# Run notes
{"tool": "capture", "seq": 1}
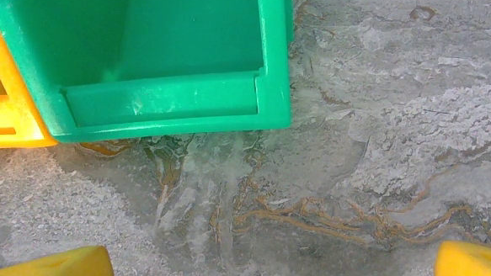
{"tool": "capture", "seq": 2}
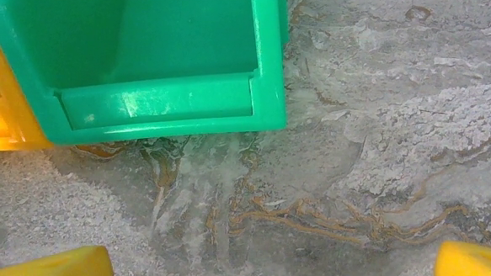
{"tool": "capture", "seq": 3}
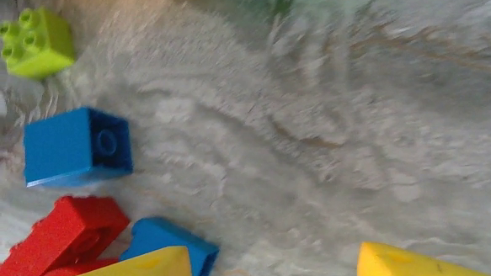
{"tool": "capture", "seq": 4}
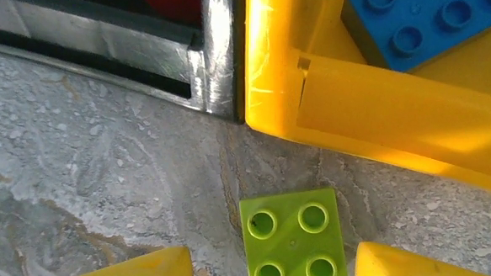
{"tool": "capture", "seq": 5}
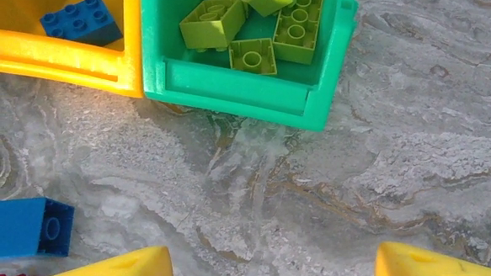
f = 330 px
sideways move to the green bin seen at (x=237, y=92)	22 millimetres left
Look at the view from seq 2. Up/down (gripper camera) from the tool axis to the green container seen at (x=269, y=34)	Up
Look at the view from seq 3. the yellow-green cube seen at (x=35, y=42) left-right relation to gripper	Left
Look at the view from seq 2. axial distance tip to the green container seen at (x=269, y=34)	74 millimetres
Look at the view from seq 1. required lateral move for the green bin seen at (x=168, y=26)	Left
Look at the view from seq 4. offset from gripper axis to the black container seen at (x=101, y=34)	50 millimetres left, 58 millimetres up
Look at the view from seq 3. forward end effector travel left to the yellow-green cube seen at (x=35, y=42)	122 millimetres
